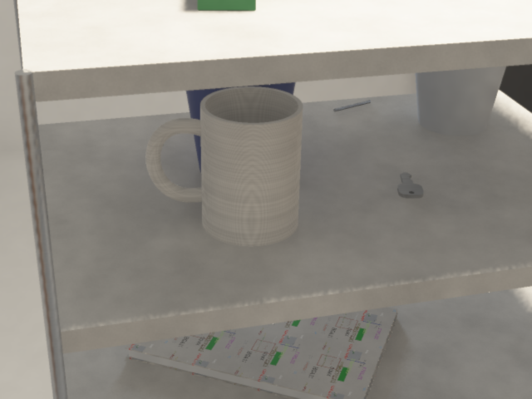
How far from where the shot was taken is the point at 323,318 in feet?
2.486

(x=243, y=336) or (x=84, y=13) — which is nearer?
(x=84, y=13)

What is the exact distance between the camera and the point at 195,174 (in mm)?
676

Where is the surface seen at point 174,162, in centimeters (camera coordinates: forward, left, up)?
(69.4, 7.2, 2.9)

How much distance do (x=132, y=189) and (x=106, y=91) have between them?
0.715 ft

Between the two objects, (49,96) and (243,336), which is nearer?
(49,96)

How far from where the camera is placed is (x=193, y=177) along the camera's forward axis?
2.204ft

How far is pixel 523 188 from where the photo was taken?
2.188 ft

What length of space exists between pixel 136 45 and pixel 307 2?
129mm

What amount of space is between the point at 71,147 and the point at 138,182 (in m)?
0.086

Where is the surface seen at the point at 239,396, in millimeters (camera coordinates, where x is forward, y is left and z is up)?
(682, 20, -152)

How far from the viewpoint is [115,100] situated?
4.059 metres

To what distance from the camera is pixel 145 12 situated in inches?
20.39

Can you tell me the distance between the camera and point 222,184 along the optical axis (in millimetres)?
569

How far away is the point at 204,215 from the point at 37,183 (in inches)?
6.60

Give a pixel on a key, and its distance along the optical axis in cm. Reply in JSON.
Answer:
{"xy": [409, 188], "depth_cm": 65.7}

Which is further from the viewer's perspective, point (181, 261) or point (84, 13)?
point (181, 261)

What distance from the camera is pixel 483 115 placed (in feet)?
2.451
